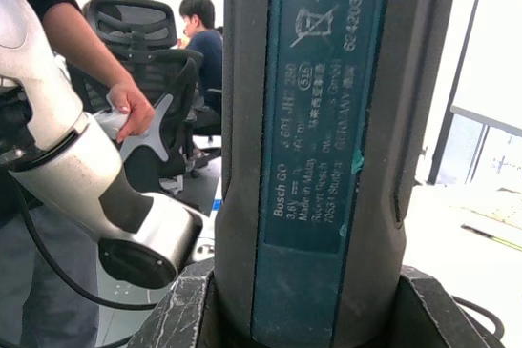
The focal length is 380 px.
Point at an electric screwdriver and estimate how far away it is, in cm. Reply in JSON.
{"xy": [328, 78], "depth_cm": 5.6}
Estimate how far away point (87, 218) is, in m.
0.27
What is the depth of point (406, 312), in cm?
7.4
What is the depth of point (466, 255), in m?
0.51
